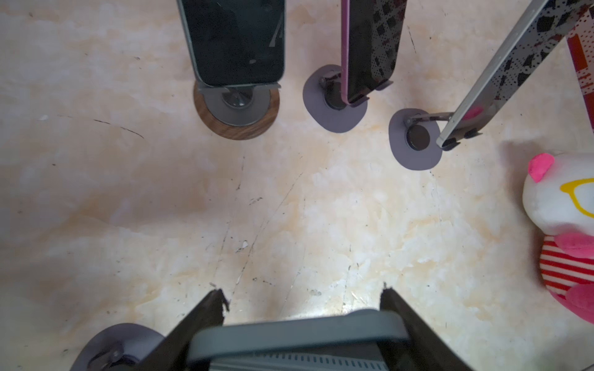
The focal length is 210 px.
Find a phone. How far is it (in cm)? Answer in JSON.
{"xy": [234, 31], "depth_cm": 15.0}
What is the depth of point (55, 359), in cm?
17.8
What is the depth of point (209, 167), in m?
0.23
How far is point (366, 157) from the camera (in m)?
0.27
